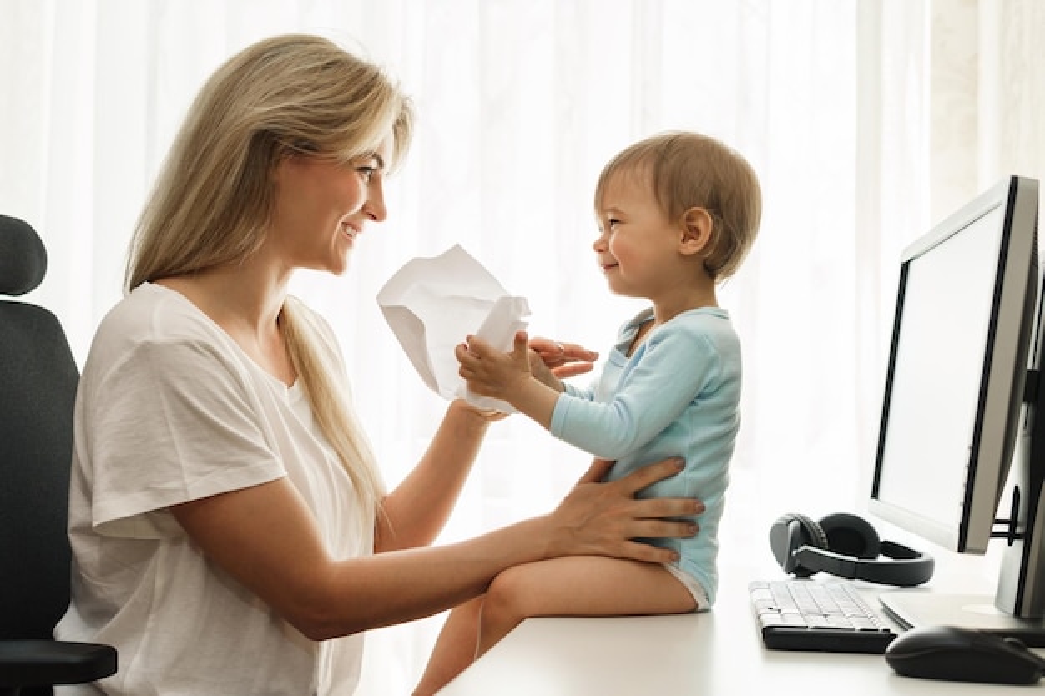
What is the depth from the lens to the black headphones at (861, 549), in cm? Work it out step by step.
Edges: (769, 543), (933, 559)
Real span across the line of sight ~ 22.5 cm
Span in the image = sqrt((933 - 769)**2 + (559 - 543)**2) = 165 px
Focal length ~ 1130 px
Depth = focal length * real span / span in the image = 1130 * 22.5 / 165 = 154.1 cm
